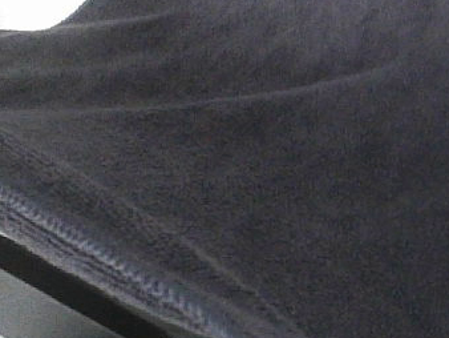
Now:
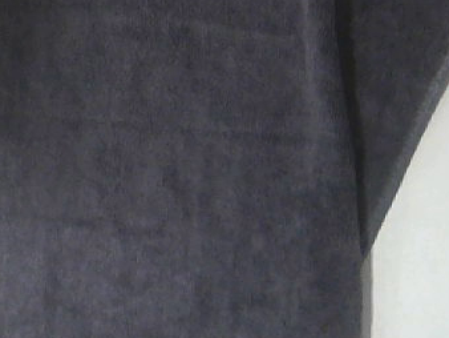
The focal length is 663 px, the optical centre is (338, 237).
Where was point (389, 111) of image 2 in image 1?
out of view
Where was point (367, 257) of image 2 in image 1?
out of view
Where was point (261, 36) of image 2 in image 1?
out of view
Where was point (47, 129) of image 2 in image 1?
out of view
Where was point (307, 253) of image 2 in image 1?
out of view
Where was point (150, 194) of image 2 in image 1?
out of view
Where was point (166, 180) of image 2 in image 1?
out of view
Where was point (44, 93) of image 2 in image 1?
out of view
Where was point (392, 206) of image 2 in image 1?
out of view
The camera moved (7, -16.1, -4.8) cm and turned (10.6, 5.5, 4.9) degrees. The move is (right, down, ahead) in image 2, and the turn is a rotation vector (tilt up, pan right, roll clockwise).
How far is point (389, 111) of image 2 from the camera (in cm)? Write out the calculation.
Same point in image 1: out of view, so can't triangulate
Estimated depth ≈ 29.4 cm
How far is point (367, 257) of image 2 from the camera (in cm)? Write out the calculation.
Same point in image 1: out of view, so can't triangulate
Estimated depth ≈ 31.0 cm
